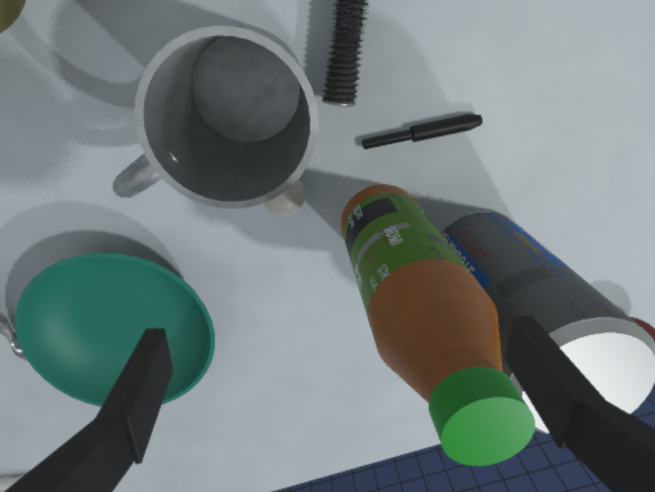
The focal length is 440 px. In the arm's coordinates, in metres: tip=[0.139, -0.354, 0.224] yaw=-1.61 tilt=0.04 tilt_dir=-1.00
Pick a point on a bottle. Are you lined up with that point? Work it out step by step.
Bottle: pixel (434, 326)
Going straight down, the gripper lands at: (308, 174)
Offset right in the picture ≈ 0.039 m
Offset up in the picture ≈ -0.017 m
Picture right, in the arm's axes = (cos(yaw), sin(yaw)) = (cos(-1.61), sin(-1.61)) = (-0.039, -0.999)
Picture up, in the arm's axes = (-sin(yaw), cos(yaw)) = (0.999, -0.039)
Move = offset right × picture right + offset up × picture up = 0.039 × (-0.039, -0.999) + (-0.017) × (0.999, -0.039) = (-0.019, -0.038) m
Target = tip + move = (0.139, -0.354) + (-0.019, -0.038) = (0.120, -0.392) m
Distance to move = √((-0.019)² + (-0.038)²) = 0.042 m
Lined up (within 0.02 m)? 0.042 ≥ 0.02, so no
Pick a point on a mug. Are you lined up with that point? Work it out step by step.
Mug: pixel (223, 119)
Going straight down, the gripper lands at: (308, 174)
Offset right in the picture ≈ -0.048 m
Offset up in the picture ≈ 0.037 m
Picture right, in the arm's axes = (cos(yaw), sin(yaw)) = (cos(-1.61), sin(-1.61)) = (-0.039, -0.999)
Picture up, in the arm's axes = (-sin(yaw), cos(yaw)) = (0.999, -0.039)
Move = offset right × picture right + offset up × picture up = -0.048 × (-0.039, -0.999) + 0.037 × (0.999, -0.039) = (0.039, 0.047) m
Target = tip + move = (0.139, -0.354) + (0.039, 0.047) = (0.178, -0.307) m
Distance to move = √(0.039² + 0.047²) = 0.061 m
Lined up (within 0.02 m)? 0.061 ≥ 0.02, so no
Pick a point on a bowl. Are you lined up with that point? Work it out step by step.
Bowl: pixel (106, 322)
Going straight down, the gripper lands at: (308, 174)
Offset right in the picture ≈ -0.142 m
Offset up in the picture ≈ -0.100 m
Picture right, in the arm's axes = (cos(yaw), sin(yaw)) = (cos(-1.61), sin(-1.61)) = (-0.039, -0.999)
Picture up, in the arm's axes = (-sin(yaw), cos(yaw)) = (0.999, -0.039)
Move = offset right × picture right + offset up × picture up = -0.142 × (-0.039, -0.999) + (-0.100) × (0.999, -0.039) = (-0.094, 0.146) m
Target = tip + move = (0.139, -0.354) + (-0.094, 0.146) = (0.045, -0.208) m
Distance to move = √((-0.094)² + 0.146²) = 0.174 m
Lined up (within 0.02 m)? 0.174 ≥ 0.02, so no
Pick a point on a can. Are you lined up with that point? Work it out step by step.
Can: pixel (556, 307)
Going straight down, the gripper lands at: (308, 174)
Offset right in the picture ≈ 0.101 m
Offset up in the picture ≈ -0.030 m
Picture right, in the arm's axes = (cos(yaw), sin(yaw)) = (cos(-1.61), sin(-1.61)) = (-0.039, -0.999)
Picture up, in the arm's axes = (-sin(yaw), cos(yaw)) = (0.999, -0.039)
Move = offset right × picture right + offset up × picture up = 0.101 × (-0.039, -0.999) + (-0.030) × (0.999, -0.039) = (-0.034, -0.100) m
Target = tip + move = (0.139, -0.354) + (-0.034, -0.100) = (0.105, -0.454) m
Distance to move = √((-0.034)² + (-0.100)²) = 0.106 m
Lined up (within 0.02 m)? 0.106 ≥ 0.02, so no
